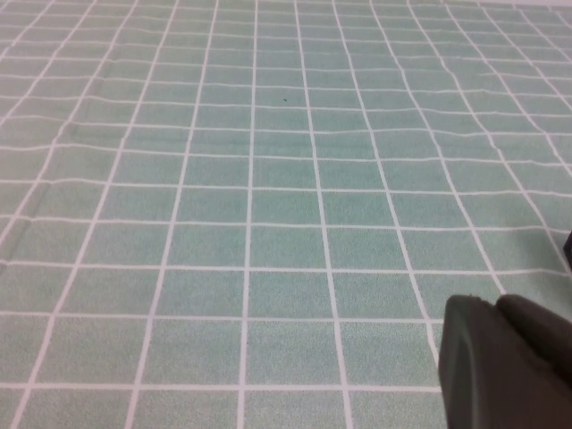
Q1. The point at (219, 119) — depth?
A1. 457 mm

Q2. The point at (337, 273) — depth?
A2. 318 mm

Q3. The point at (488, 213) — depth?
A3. 368 mm

